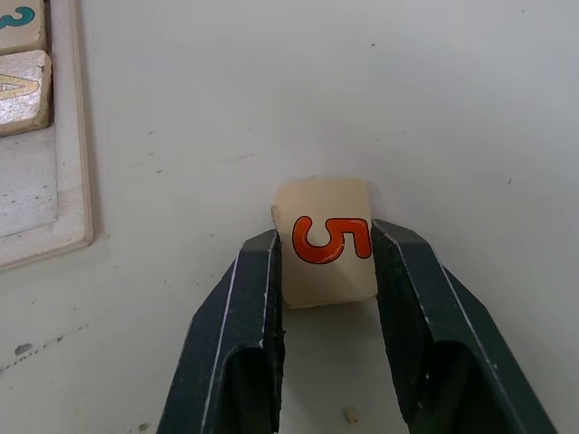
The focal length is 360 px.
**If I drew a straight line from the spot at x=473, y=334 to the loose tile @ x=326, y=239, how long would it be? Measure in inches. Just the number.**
1.8

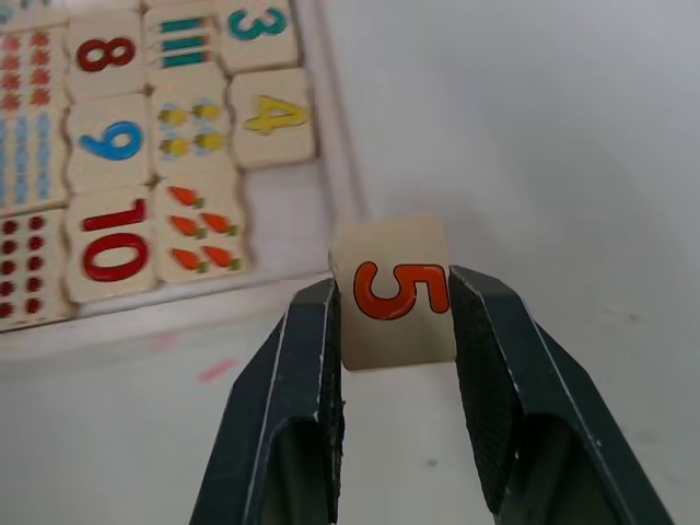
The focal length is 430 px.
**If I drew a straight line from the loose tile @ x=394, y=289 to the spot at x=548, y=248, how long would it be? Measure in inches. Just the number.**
2.7

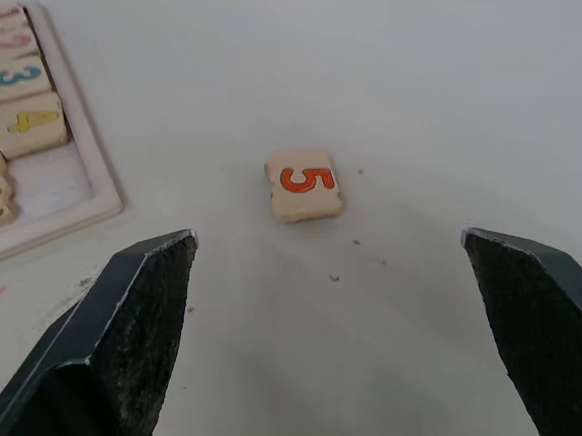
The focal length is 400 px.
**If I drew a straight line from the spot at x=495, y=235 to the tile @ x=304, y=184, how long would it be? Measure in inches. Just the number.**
3.0

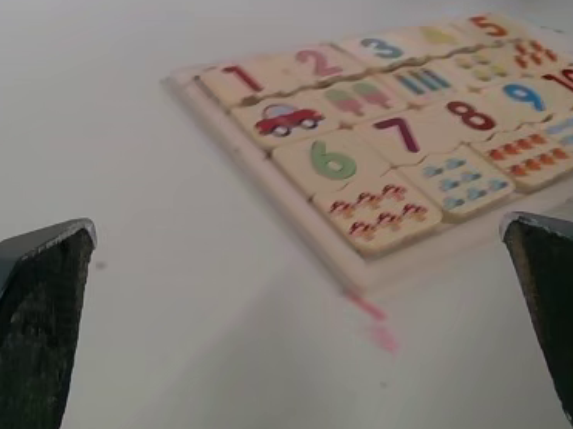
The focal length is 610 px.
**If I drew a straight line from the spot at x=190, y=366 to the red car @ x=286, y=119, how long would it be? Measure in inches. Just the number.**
4.4

